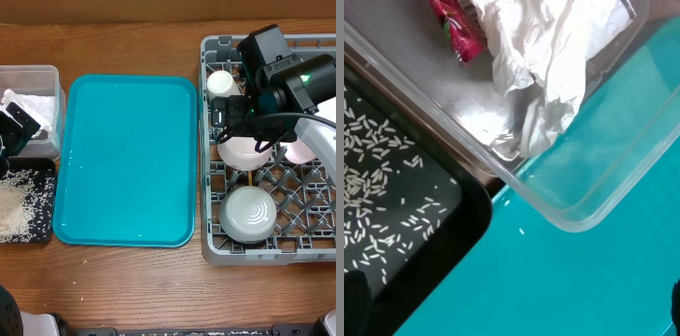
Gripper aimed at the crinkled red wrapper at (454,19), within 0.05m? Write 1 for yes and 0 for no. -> 0
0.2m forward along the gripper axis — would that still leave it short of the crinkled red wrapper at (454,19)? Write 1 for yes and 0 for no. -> 0
